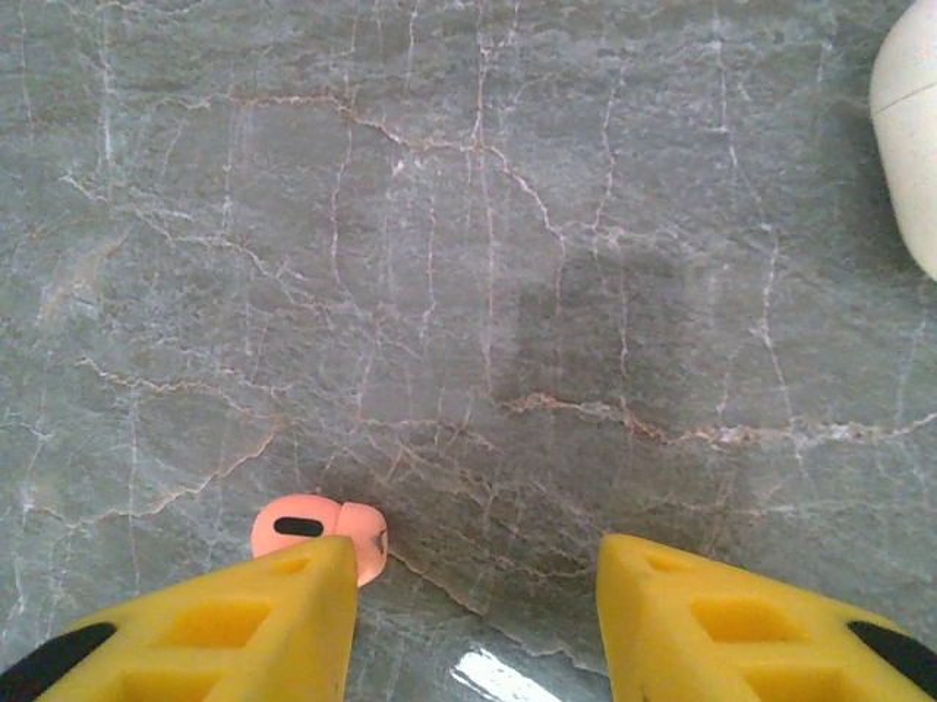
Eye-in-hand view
Distance of the whitish rounded case at (911, 130) from the lens? Round it. Don't use digits.
seven centimetres
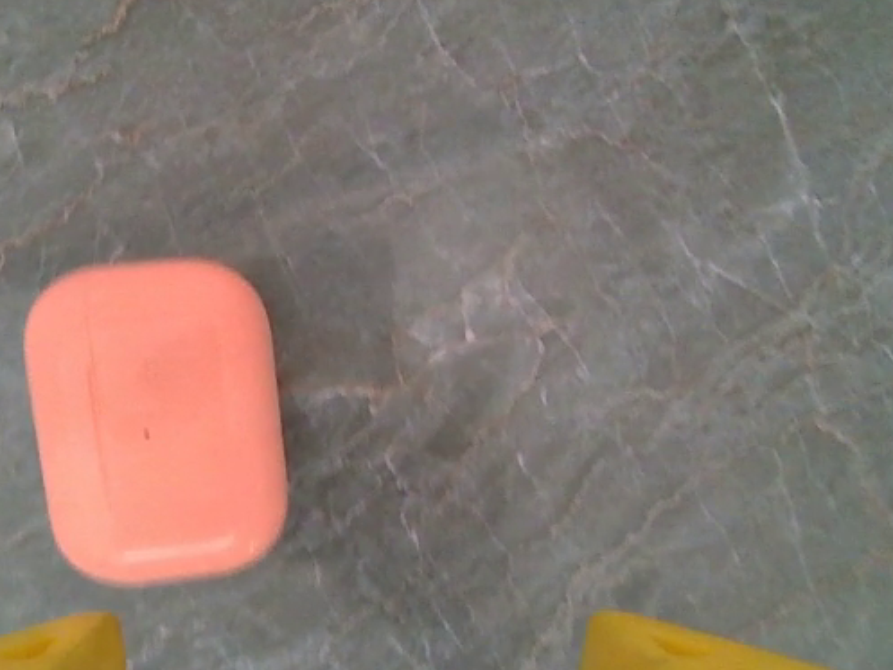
Distance of the coral case at (157, 423) from the lens? Round it. Don't use digits.
twelve centimetres
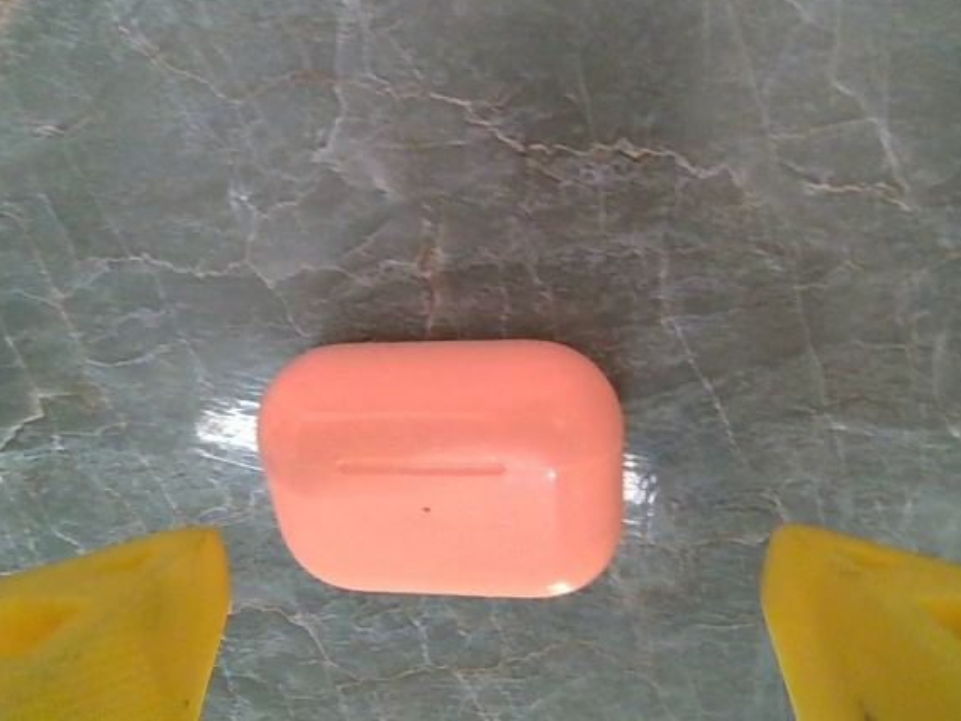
Distance of the closed coral-pink charging case at (443, 463) from the lens? Round it. Don't use digits.
ten centimetres
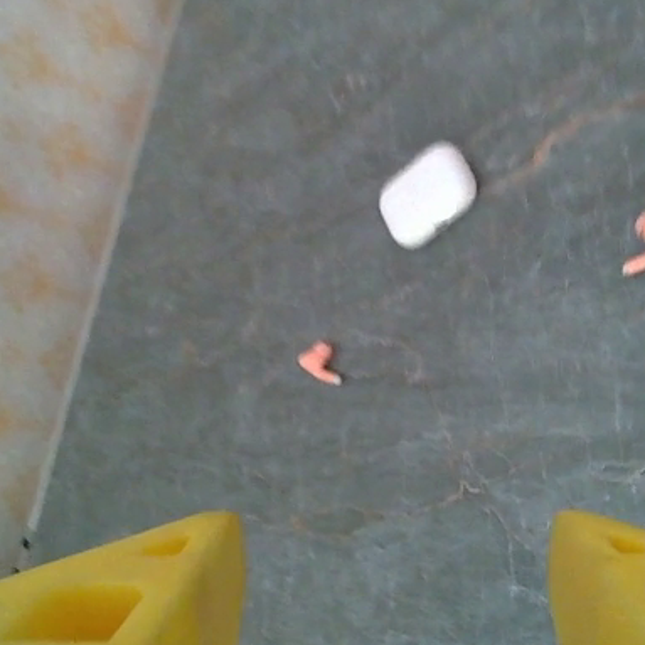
Distance of the white case at (428, 192) from the lens? Round it. Don't use digits.
thirty-seven centimetres
